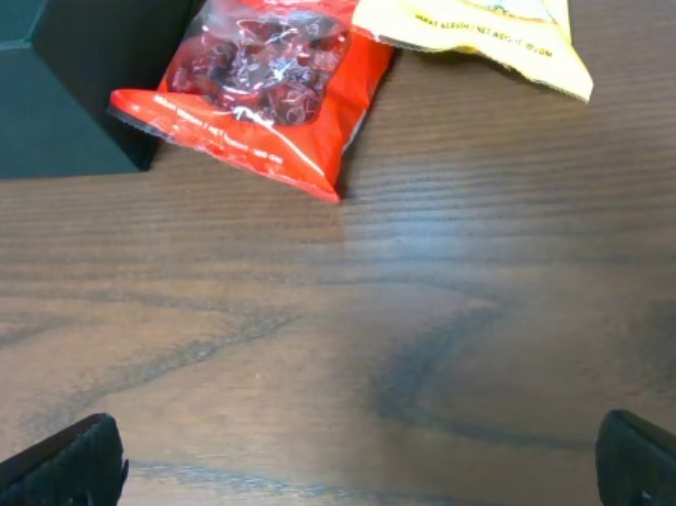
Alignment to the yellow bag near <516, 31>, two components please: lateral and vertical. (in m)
0.070 to the right, 0.078 up
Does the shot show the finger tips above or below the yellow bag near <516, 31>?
below
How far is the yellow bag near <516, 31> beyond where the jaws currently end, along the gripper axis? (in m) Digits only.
0.163
